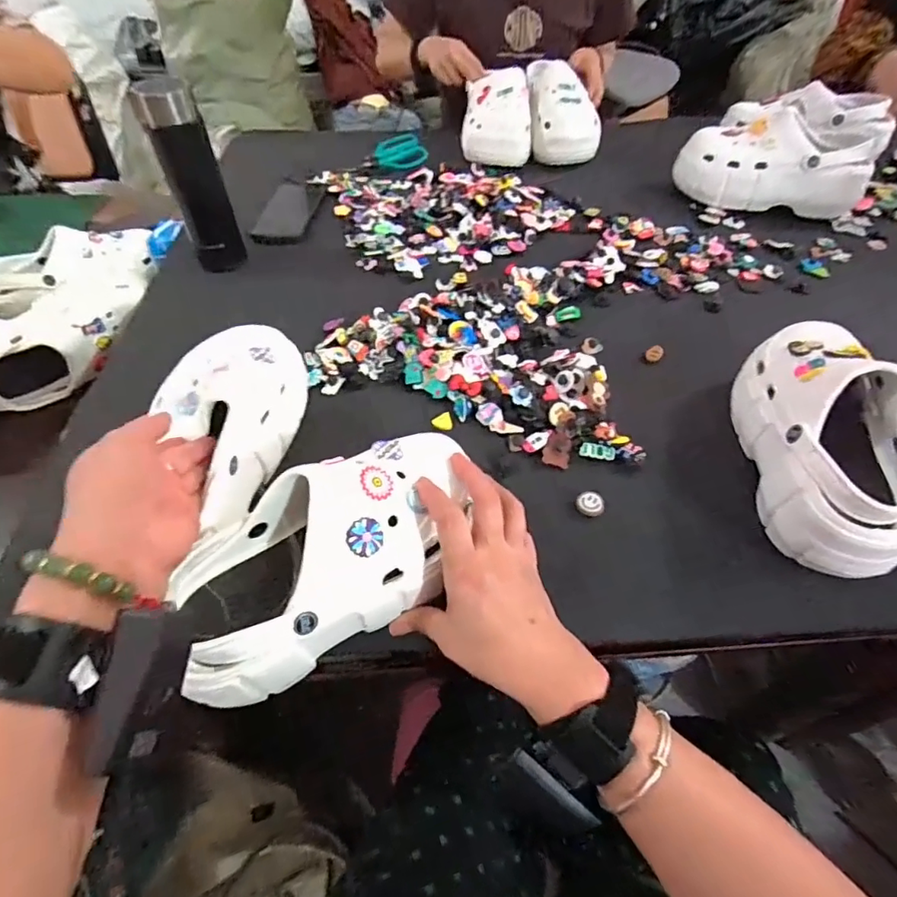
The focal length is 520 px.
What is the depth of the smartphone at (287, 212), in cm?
79.2
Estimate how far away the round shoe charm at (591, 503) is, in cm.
46.4
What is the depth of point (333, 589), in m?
0.327
